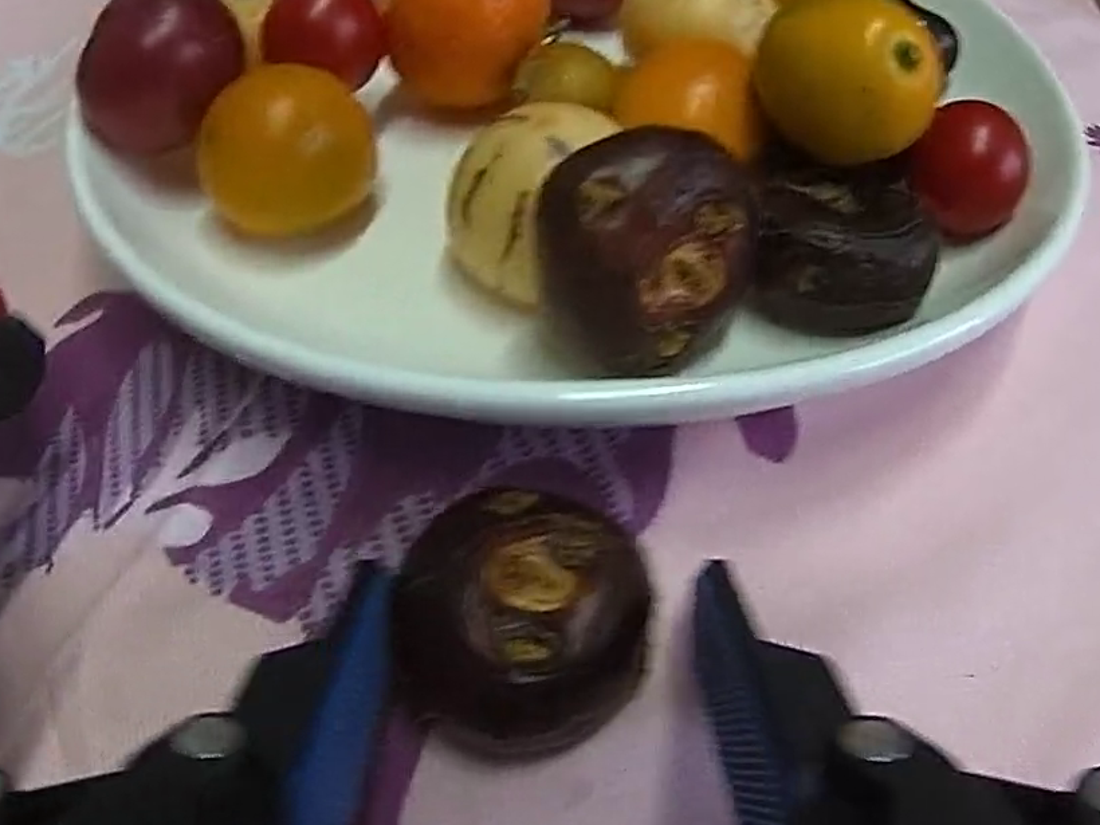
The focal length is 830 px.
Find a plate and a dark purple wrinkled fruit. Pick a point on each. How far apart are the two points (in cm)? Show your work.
Plate: pixel (1012, 278), depth ≈ 12.7 cm
Dark purple wrinkled fruit: pixel (525, 623), depth ≈ 10.9 cm
Offset across the image ≈ 9.7 cm
Depth offset = 12.7 - 10.9 = 1.8 cm
Distance = √(offset across the image² + depth offset²) = √(9.7² + 1.8²) = 9.9 cm
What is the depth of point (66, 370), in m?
0.165
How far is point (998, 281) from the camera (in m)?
0.131
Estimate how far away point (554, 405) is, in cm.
11.2
